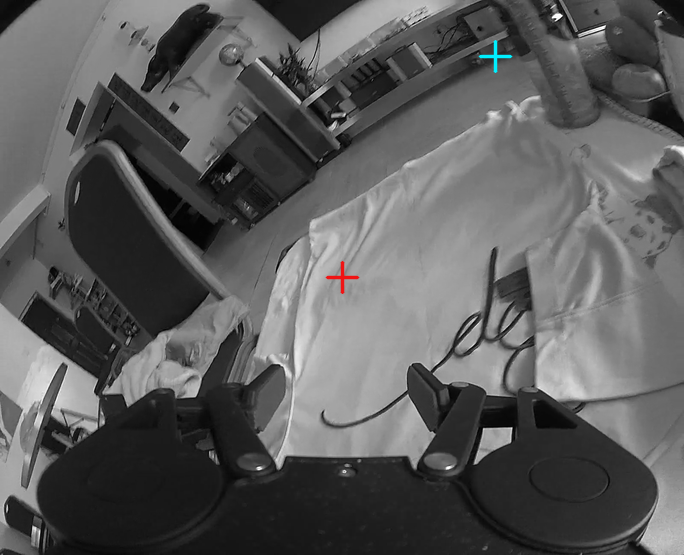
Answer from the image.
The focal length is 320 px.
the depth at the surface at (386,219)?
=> The camera is 0.464 m from the surface at (386,219).
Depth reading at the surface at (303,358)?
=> It's about 0.390 m away.
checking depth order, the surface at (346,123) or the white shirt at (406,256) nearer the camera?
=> It's the white shirt at (406,256).
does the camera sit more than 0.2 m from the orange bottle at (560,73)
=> Yes.
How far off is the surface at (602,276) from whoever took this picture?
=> Looks like 0.192 m.
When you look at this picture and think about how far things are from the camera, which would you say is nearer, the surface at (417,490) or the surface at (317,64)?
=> Looks like the surface at (417,490).
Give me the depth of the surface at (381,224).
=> Roughly 0.463 m.
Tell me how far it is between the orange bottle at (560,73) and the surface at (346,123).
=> Close to 2.003 m.
